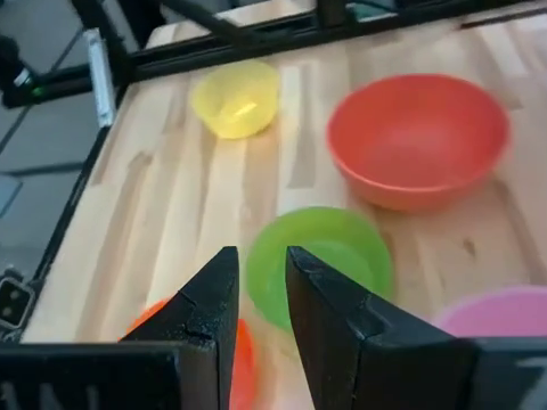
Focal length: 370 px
Prompt: If this image were split down the middle into two tiles, which tile would lack the orange bowl @ 419,126, right or left?
Response: left

Prompt: With sorted(objs, key=lambda o: o.x), would the pink bowl @ 523,311 appear before or after a detection at the image's centre column?
Response: after

